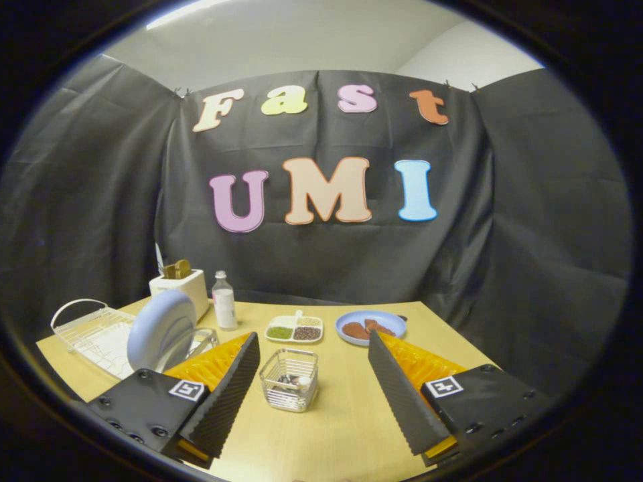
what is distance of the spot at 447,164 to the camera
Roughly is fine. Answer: About 80 cm.
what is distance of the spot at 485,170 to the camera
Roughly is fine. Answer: About 75 cm.
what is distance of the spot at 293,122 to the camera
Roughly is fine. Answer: About 87 cm.
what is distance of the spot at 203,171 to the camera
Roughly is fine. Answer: About 93 cm.
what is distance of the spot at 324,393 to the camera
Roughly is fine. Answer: About 31 cm.
